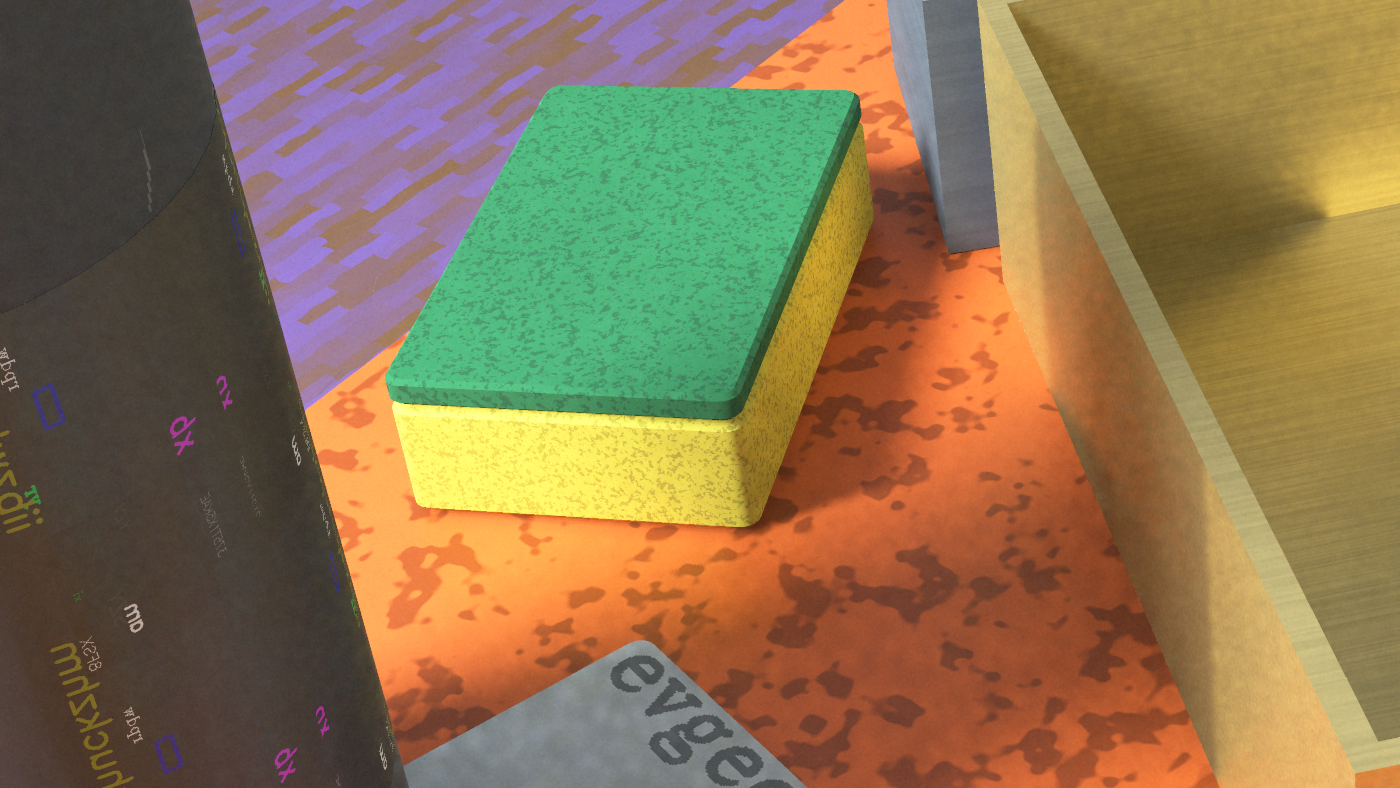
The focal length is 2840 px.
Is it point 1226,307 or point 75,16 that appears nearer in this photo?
point 75,16

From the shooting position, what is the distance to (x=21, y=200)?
1.092 ft

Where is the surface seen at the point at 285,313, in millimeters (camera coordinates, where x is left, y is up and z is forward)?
(274, 53, 1876)

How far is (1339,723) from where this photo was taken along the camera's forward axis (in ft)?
1.23

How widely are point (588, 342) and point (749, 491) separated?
0.04m

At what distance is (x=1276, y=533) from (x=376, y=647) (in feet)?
0.54

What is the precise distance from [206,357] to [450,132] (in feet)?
5.53

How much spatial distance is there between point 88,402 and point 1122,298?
182mm

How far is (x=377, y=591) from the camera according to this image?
1.746 feet

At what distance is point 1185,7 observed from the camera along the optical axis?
548 millimetres

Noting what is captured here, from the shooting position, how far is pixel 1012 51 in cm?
52.7

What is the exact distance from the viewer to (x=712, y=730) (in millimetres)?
488

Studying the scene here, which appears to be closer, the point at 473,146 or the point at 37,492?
the point at 37,492

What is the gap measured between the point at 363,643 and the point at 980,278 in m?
0.21

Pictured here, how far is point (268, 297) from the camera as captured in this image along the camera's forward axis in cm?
38.7

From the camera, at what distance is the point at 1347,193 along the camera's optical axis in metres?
0.58

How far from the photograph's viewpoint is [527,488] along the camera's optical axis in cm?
53.7

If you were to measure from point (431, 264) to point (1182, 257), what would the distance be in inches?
53.23

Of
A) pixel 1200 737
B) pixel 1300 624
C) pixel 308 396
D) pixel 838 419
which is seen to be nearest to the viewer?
pixel 1300 624

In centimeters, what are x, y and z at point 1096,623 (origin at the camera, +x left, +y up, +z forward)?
(-7.0, -4.0, 49.7)

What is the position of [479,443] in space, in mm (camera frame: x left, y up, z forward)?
(41, -9, 533)

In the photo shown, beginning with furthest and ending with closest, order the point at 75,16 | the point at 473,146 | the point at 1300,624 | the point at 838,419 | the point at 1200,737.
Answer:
the point at 473,146
the point at 838,419
the point at 1200,737
the point at 1300,624
the point at 75,16

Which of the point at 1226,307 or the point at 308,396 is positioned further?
the point at 308,396
